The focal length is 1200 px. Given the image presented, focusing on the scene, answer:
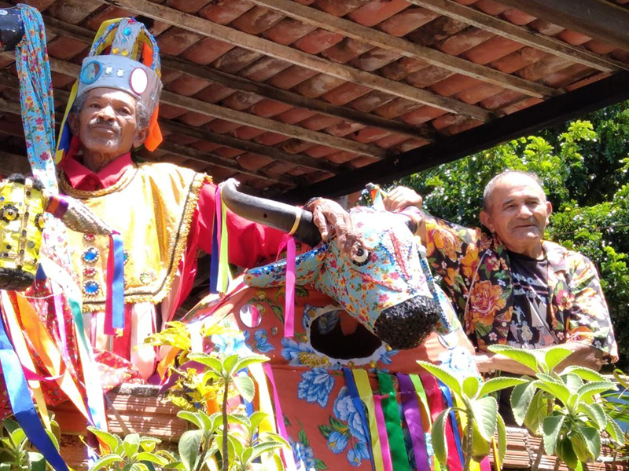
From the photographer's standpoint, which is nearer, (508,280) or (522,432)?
(522,432)

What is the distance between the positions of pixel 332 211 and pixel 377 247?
0.20 metres

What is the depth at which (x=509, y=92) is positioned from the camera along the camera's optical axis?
15.0ft

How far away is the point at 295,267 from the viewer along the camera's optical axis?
3.35m

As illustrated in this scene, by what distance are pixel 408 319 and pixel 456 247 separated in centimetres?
138

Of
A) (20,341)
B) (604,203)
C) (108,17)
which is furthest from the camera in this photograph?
(604,203)

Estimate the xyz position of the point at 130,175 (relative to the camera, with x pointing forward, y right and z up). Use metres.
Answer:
(4.07, -0.62, 0.20)

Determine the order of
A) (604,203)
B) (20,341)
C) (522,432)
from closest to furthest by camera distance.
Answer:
(20,341) → (522,432) → (604,203)

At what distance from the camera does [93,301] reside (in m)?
3.77

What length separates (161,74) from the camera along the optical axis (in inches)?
179

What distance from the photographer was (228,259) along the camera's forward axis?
388cm

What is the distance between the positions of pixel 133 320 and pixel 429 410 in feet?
3.40

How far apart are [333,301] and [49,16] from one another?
145 cm

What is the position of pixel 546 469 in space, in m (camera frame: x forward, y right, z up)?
(3.49, 0.67, -0.68)

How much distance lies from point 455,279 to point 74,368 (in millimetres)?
1712

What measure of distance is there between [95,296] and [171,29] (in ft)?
3.50

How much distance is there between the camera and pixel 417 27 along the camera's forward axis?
13.5 feet

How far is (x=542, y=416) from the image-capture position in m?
2.13

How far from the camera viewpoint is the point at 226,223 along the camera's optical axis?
3949 mm

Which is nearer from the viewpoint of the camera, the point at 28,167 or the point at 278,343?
the point at 278,343

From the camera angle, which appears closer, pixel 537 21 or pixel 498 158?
pixel 537 21

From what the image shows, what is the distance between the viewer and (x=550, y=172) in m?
10.1

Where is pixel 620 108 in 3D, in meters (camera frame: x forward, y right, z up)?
(10.80, 2.74, 1.14)
